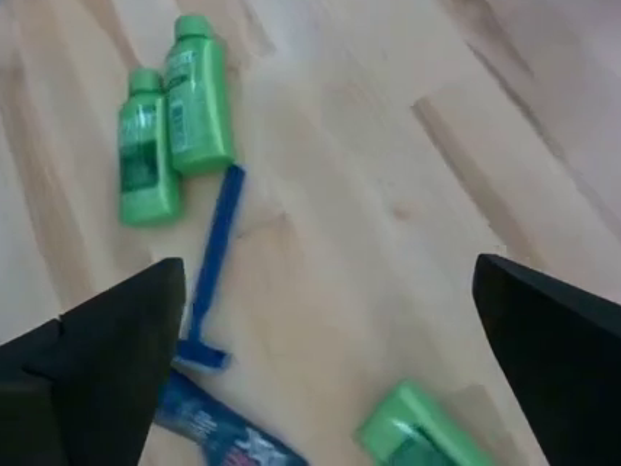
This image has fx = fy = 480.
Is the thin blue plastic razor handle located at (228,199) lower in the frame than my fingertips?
No.
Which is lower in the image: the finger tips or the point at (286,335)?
In the image, the point at (286,335) appears lower than the finger tips.
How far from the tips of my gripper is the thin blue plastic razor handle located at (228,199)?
Estimated at 17.3 cm.
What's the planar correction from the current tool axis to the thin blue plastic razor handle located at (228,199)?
Go 5.0 cm to the left and 3.9 cm down.
